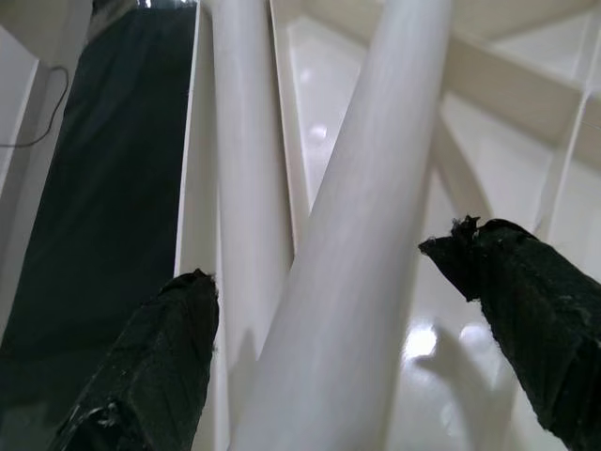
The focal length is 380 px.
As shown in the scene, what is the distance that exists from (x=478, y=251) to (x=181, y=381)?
7.0cm

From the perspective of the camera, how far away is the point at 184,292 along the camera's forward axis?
0.088 meters

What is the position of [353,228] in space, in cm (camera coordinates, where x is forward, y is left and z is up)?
(13.4, -1.9, -0.2)

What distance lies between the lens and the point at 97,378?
0.201 ft

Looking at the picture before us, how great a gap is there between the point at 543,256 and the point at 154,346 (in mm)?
78

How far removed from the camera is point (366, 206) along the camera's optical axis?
0.454 ft

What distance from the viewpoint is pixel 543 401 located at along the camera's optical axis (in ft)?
0.230

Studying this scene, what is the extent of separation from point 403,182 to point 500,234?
0.060 m

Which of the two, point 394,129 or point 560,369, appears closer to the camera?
point 560,369

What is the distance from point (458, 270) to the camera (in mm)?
89

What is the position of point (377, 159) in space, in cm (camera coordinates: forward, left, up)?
(14.8, -3.0, 2.4)

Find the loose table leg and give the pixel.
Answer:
(357, 282)

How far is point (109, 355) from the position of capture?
0.065m

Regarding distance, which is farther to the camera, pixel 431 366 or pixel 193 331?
pixel 431 366

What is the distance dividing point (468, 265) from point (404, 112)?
8.7 cm

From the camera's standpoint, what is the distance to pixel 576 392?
0.065 meters

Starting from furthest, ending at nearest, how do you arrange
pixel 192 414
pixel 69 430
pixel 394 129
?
pixel 394 129 → pixel 192 414 → pixel 69 430

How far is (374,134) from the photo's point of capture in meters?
0.154
